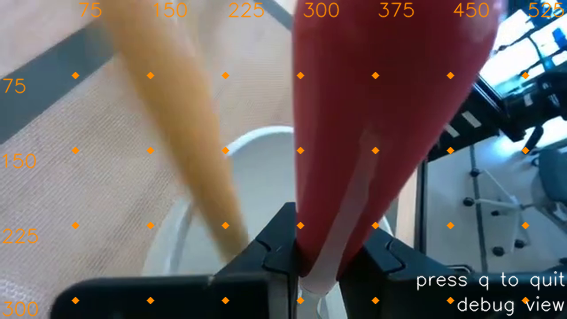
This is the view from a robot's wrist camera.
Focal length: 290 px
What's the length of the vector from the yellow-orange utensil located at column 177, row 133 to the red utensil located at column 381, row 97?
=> about 169 millimetres
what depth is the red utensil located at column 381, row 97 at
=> about 43 millimetres
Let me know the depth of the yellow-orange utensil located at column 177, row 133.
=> about 188 millimetres
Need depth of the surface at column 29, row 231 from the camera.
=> about 133 millimetres
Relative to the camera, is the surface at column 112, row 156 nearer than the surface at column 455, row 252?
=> yes
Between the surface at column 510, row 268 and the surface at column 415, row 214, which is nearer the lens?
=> the surface at column 415, row 214
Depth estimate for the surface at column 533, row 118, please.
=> about 531 millimetres
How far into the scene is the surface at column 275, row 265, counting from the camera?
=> about 62 millimetres
